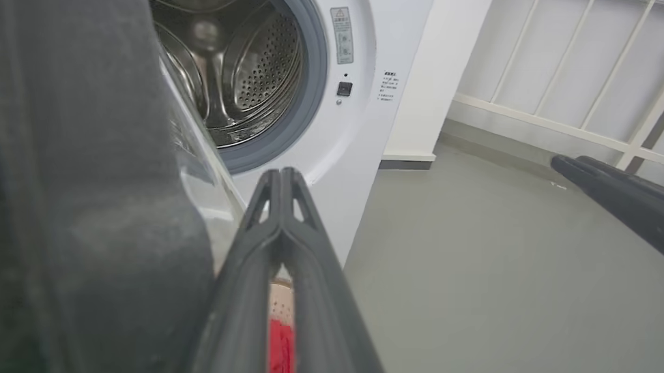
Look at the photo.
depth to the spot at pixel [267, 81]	52.9 centimeters
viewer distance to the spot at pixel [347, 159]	59.5 centimeters
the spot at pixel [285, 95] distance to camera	54.5 centimeters
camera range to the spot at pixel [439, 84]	128.6 centimeters
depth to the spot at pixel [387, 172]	134.0 centimeters
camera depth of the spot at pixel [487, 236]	113.7 centimeters
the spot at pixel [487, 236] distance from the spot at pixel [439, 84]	56.4 centimeters
